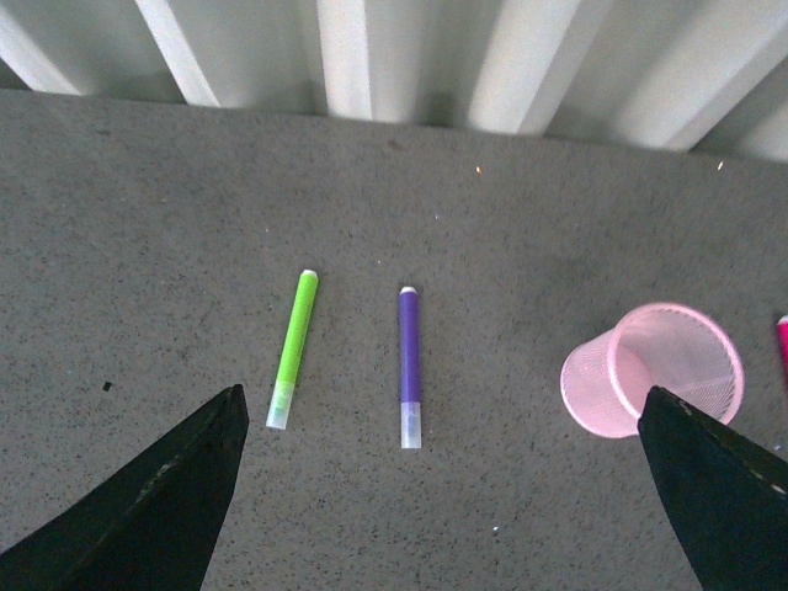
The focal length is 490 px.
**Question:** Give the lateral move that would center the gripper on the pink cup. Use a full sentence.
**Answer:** The horizontal offset in the image from the tool tip to the pink cup is 194 millimetres to the right.

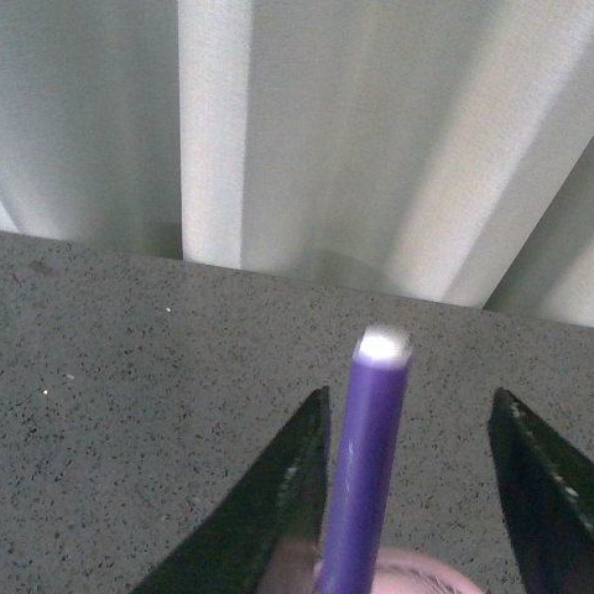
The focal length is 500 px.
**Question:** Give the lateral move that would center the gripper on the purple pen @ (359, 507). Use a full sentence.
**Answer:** The horizontal offset in the image from the tool tip to the purple pen is 9 millimetres to the left.

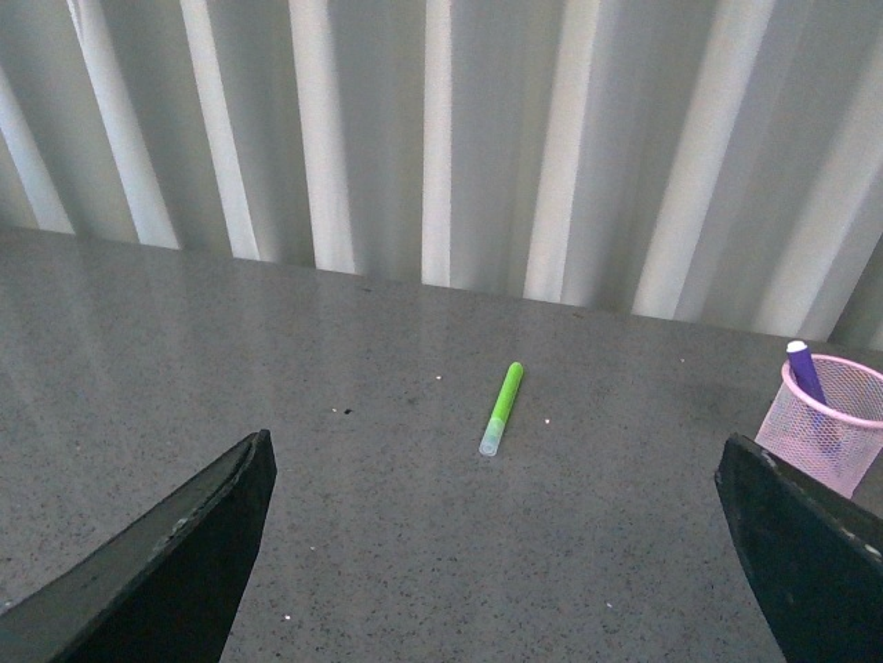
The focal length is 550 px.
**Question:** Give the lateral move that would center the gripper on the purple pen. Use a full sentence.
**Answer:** The horizontal offset in the image from the tool tip to the purple pen is 278 millimetres to the right.

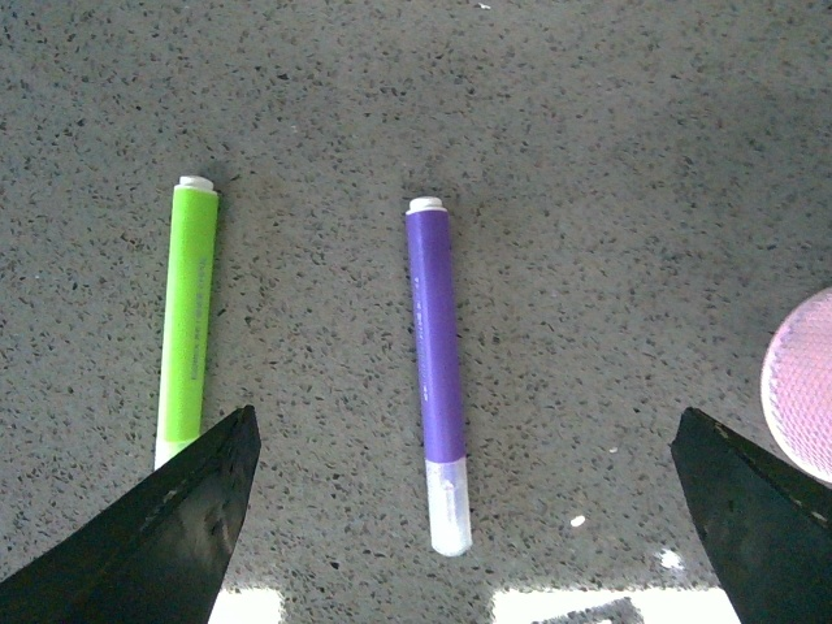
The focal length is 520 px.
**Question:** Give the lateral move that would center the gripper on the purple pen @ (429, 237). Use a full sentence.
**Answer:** The horizontal offset in the image from the tool tip to the purple pen is 4 millimetres to the left.

